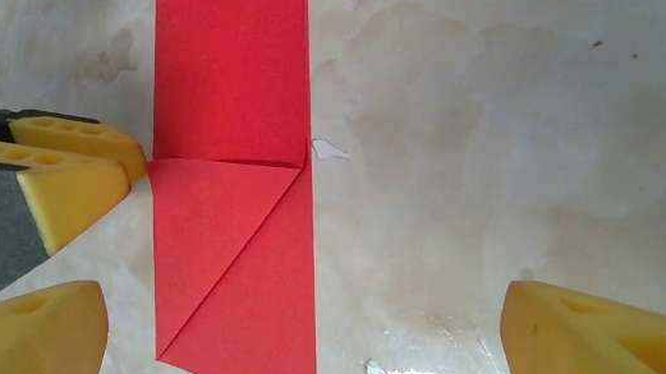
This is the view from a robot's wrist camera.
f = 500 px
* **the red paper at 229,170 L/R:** Left
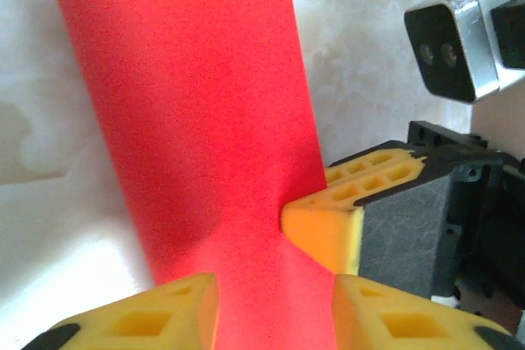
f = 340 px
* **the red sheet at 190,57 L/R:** Left
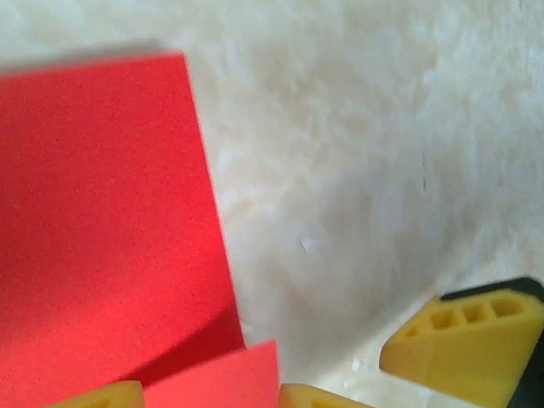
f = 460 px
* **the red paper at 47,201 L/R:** Left
